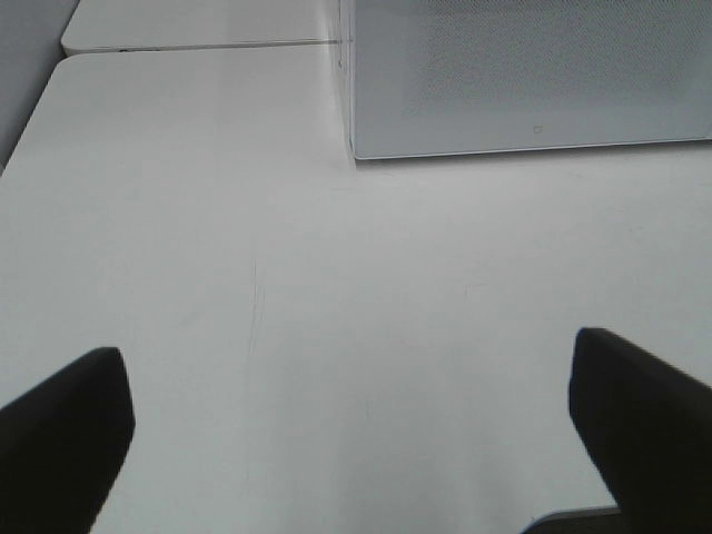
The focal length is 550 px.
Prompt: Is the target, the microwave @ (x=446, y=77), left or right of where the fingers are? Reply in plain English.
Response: That's right.

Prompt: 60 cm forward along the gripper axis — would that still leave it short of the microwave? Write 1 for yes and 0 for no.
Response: 0

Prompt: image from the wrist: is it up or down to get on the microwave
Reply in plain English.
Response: Shift up, then it points at the microwave.

